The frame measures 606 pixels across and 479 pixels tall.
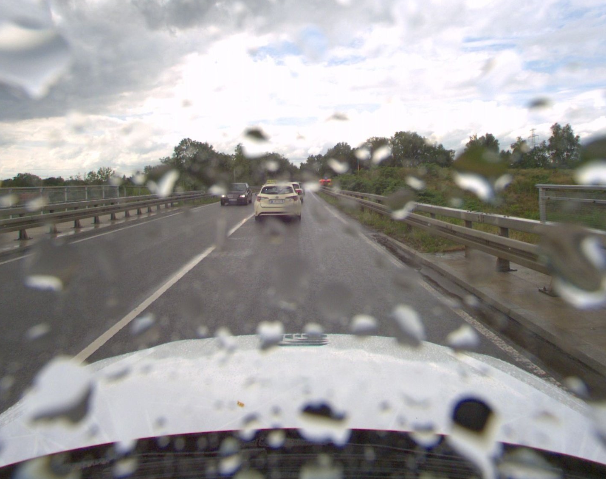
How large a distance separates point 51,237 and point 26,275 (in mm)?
4838

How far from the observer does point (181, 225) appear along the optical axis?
14.4 meters

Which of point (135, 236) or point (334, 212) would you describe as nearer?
point (135, 236)

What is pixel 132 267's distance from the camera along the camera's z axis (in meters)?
7.66

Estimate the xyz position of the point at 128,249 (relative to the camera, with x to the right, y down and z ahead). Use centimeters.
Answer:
(-403, 21, 950)

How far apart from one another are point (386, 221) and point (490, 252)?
7894 mm

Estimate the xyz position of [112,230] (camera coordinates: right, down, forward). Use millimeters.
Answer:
(-5984, -278, 12869)

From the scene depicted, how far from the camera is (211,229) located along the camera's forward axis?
526 inches

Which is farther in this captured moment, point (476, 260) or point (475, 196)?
point (475, 196)

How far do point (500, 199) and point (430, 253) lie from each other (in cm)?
7478

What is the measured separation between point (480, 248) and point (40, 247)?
9646mm

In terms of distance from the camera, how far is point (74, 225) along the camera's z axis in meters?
13.1

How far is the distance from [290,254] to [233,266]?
1573 millimetres

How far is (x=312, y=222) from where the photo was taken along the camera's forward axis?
51.0 ft

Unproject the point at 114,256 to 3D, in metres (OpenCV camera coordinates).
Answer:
(-3.89, 0.33, 8.51)

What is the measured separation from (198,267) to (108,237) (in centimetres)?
556

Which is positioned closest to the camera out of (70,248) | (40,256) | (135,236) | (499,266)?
(499,266)

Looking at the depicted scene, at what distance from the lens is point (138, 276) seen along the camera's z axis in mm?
6885

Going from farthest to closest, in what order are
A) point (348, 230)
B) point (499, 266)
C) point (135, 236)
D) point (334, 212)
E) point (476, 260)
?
point (334, 212) → point (348, 230) → point (135, 236) → point (476, 260) → point (499, 266)

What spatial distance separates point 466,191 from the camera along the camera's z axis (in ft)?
251

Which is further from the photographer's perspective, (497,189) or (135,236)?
(497,189)

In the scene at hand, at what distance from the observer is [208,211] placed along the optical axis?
70.8ft

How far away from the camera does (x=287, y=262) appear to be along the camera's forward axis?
789cm
